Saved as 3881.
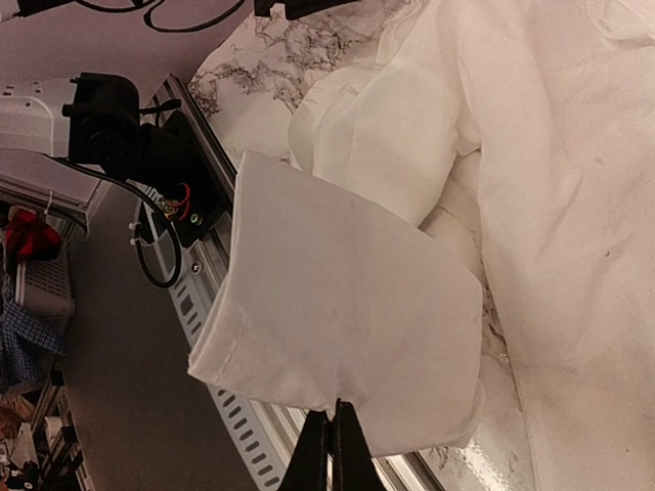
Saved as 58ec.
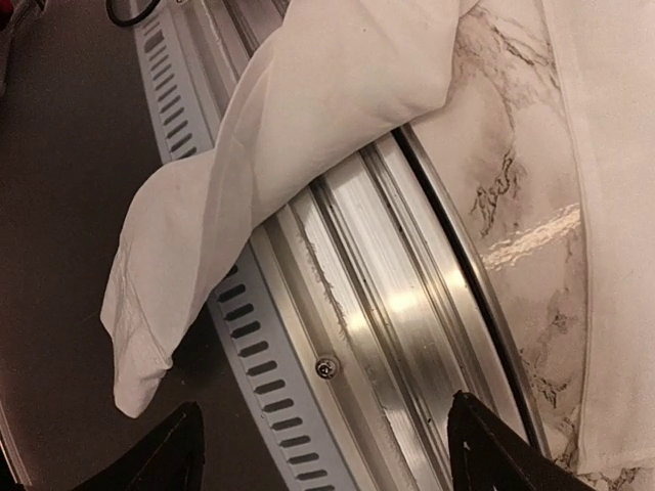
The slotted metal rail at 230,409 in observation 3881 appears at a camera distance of 267 mm.
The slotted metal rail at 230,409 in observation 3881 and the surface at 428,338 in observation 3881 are 207 mm apart.
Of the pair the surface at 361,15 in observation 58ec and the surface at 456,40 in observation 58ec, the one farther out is the surface at 456,40 in observation 58ec.
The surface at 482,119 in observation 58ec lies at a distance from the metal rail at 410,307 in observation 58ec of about 95 mm.
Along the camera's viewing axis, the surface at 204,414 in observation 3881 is 281 mm out.
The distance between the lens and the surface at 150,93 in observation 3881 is 485 mm.
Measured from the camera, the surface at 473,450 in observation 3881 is 167 mm away.
